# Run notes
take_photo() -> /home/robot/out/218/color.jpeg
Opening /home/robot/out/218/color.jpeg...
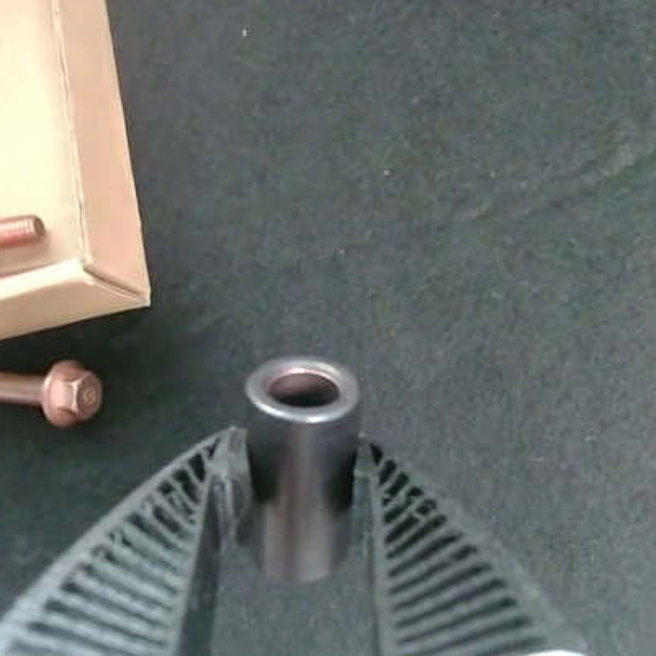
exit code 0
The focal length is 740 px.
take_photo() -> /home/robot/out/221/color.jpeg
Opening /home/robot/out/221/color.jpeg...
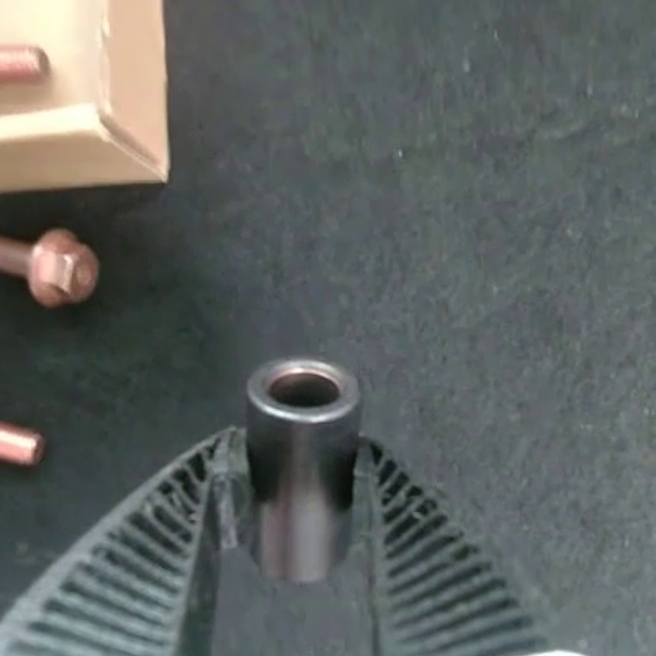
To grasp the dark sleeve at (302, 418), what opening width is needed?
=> Probably around 1.7 cm.
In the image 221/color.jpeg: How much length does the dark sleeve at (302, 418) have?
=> Approximately 4.2 cm.
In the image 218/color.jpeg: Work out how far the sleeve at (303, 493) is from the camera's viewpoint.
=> Approximately 12.6 cm.
